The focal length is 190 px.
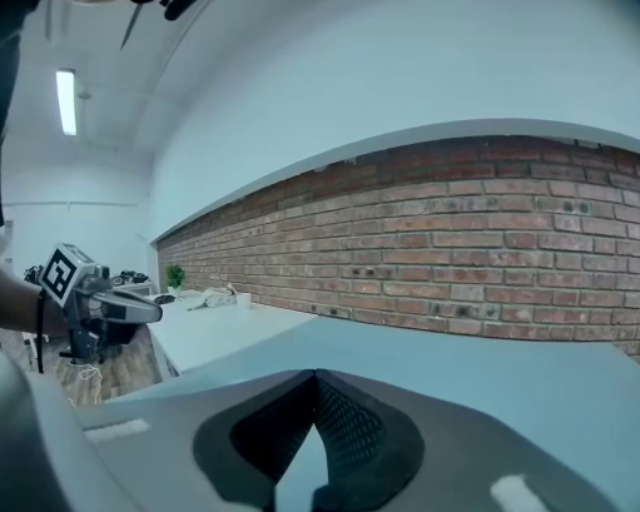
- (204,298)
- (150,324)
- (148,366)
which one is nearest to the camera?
(150,324)

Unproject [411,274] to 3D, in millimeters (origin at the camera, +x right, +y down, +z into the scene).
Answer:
(312, 59, 613)

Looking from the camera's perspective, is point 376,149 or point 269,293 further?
point 269,293

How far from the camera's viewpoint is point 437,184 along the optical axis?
22.16 inches

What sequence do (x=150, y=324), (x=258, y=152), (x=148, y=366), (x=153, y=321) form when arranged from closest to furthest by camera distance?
1. (x=153, y=321)
2. (x=150, y=324)
3. (x=258, y=152)
4. (x=148, y=366)

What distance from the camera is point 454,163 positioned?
1.733 ft

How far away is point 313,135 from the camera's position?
2.216 ft

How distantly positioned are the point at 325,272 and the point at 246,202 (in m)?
0.677

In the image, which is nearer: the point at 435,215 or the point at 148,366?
the point at 435,215

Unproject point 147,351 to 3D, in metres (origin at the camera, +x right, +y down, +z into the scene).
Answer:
(-1.961, 1.011, 1.528)

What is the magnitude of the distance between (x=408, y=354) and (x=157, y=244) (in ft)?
11.552

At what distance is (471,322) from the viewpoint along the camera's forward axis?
49.1 cm

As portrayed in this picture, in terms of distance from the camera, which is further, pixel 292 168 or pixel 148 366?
pixel 148 366

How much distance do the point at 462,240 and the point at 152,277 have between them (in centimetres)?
369.0

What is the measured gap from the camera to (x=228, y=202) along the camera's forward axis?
112.6cm

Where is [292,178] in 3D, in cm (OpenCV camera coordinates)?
(-13.1, -37.8, 90.0)

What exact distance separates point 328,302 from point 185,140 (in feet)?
6.324

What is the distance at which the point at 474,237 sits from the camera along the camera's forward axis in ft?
1.643

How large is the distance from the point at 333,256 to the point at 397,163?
42.6 cm

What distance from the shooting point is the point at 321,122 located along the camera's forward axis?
65.5cm

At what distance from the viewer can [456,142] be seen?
0.517 m

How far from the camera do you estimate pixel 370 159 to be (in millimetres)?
690

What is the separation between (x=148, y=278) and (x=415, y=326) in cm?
350.2
